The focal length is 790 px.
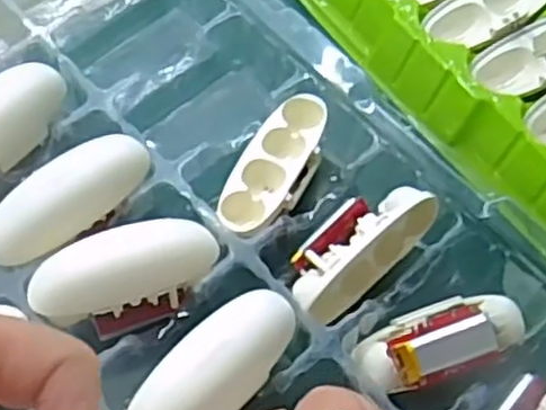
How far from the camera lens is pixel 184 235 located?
28.5 cm

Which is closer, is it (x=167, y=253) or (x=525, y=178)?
(x=167, y=253)

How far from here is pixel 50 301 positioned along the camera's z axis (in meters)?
0.267

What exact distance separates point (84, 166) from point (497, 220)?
0.487ft

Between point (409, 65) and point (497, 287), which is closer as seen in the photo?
point (497, 287)

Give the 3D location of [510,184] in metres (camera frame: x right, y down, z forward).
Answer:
(0.094, -0.008, 0.319)

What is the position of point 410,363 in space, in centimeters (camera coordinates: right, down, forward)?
(4.5, 5.3, 26.4)

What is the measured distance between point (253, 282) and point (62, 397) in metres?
0.146

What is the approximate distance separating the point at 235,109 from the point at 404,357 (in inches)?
5.70

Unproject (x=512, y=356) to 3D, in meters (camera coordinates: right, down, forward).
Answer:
(0.080, 0.051, 0.270)

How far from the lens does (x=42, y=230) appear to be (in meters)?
0.274

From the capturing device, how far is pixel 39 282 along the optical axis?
26.7cm

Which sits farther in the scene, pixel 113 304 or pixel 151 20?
pixel 151 20

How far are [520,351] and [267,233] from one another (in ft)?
0.311

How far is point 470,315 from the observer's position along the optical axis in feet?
0.893

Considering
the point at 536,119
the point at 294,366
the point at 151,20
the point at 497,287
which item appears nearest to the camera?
the point at 294,366

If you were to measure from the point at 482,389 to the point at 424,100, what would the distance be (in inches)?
4.88

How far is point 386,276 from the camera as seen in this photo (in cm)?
29.6

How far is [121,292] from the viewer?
0.276 meters

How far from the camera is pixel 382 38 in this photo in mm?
347

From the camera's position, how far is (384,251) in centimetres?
29.0

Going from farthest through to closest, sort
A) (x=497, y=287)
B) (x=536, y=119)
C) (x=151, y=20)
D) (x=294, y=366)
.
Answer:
(x=151, y=20) > (x=536, y=119) > (x=497, y=287) > (x=294, y=366)
